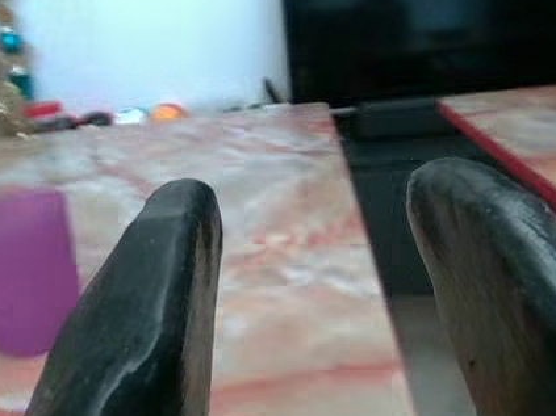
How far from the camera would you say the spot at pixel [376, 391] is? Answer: Estimated at 229 mm.
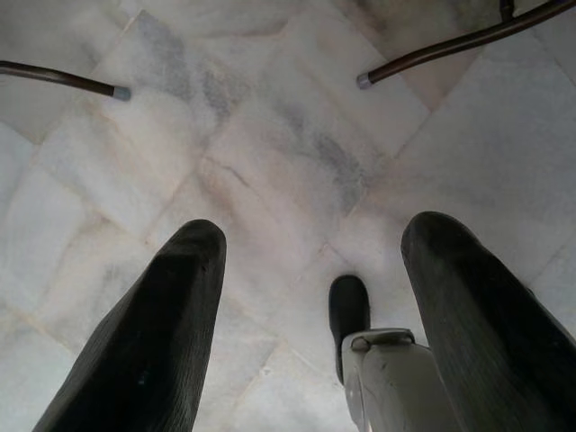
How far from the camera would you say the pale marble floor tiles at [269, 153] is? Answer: Estimated at 657 mm.
